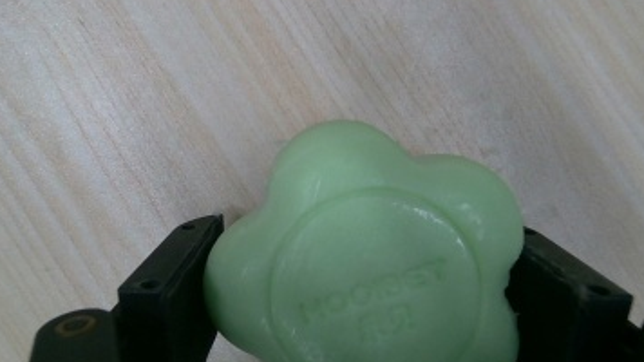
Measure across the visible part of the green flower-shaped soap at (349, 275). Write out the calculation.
Physical size ≈ 5.0 cm
Opposite edges: (207, 275), (507, 275)
Size in the image = 507 - 207 = 300 px
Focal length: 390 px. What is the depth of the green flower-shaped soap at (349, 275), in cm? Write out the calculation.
Depth = focal length * physical size / size in the image = 390 * 5.0 / 300 = 6.5 cm
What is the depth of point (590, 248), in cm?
10.8
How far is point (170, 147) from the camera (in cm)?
10.4
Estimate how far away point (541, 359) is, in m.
0.070
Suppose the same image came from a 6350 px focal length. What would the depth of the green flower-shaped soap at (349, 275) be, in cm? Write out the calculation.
Depth = focal length * physical size / size in the image = 6350 * 5.0 / 300 = 105.8 cm
